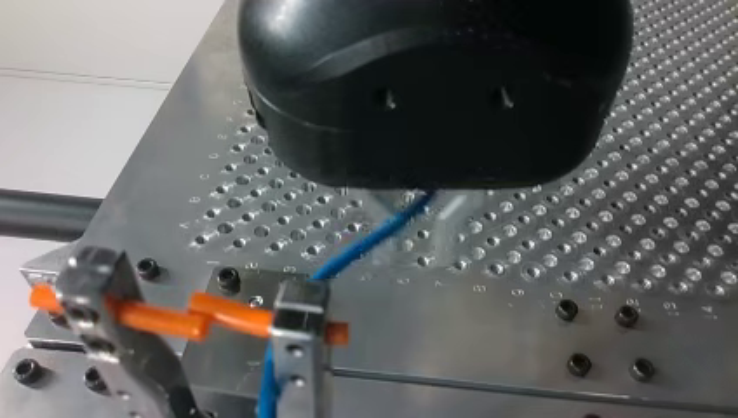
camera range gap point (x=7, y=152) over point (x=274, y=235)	1.061 m
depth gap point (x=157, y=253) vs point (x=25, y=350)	0.044 m
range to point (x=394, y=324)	0.258 m
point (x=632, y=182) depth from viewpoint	0.347 m
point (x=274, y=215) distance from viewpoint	0.304 m
